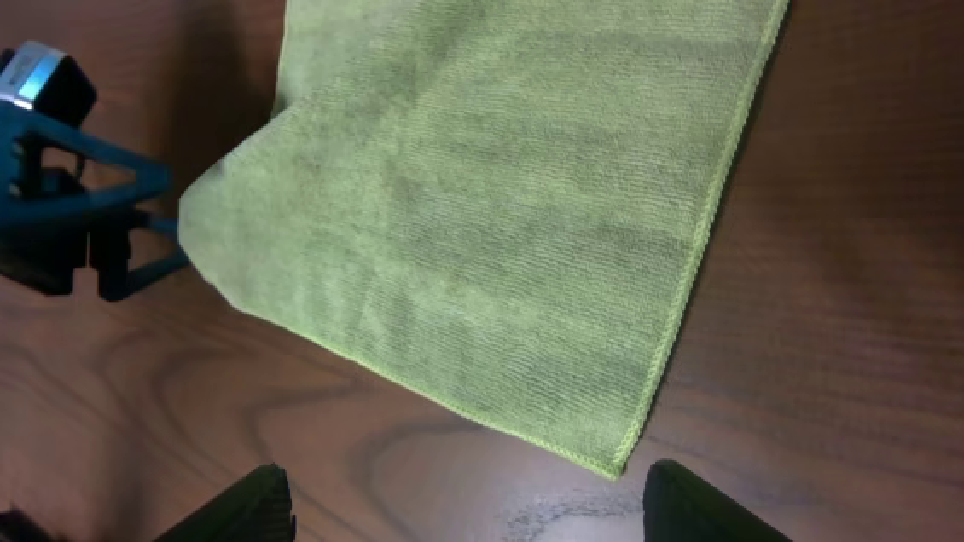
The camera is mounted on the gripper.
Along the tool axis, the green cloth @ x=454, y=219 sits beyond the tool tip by seven inches.
